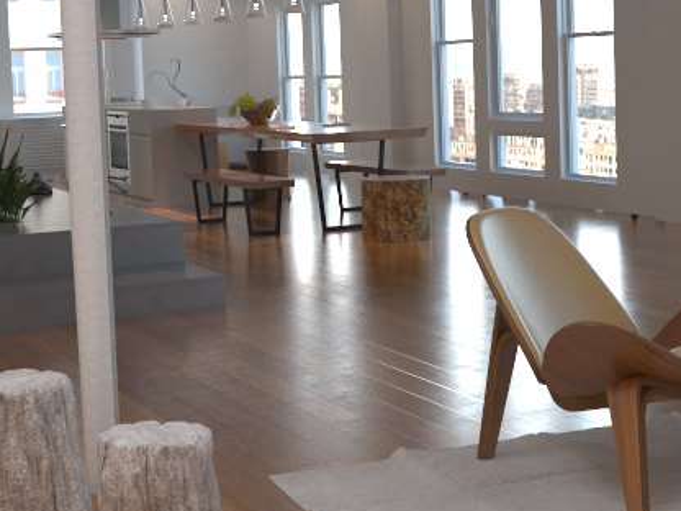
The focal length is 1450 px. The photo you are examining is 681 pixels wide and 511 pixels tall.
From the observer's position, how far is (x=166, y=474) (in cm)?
329

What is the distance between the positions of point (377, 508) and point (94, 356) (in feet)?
2.90

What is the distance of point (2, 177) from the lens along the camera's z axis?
27.6 feet

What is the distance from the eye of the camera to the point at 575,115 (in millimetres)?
11252

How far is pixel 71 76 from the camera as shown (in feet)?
12.9

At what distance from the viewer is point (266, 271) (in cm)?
833

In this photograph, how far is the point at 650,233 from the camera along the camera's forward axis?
9.39 m

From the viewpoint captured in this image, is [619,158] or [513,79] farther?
[513,79]

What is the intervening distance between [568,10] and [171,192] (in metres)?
3.70

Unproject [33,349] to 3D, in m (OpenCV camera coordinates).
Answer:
(-1.30, 0.40, 6.24)

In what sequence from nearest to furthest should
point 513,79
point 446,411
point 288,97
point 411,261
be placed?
point 446,411 < point 411,261 < point 513,79 < point 288,97

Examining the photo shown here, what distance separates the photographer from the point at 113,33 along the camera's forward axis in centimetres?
1400

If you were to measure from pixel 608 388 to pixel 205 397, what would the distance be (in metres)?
1.99

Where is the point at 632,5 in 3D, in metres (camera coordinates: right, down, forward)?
(2.11, -1.80, 10.32)

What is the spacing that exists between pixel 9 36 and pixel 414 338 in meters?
11.6

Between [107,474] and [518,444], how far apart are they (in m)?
1.51

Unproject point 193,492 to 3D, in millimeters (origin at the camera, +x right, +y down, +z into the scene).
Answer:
(-330, 532, 3325)

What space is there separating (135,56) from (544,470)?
13.5 meters

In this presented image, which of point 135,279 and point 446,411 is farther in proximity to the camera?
point 135,279

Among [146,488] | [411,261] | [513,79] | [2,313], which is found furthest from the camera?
[513,79]

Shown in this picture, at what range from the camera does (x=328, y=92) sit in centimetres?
1539

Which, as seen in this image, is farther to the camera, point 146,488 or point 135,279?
point 135,279

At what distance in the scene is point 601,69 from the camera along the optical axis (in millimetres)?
10881
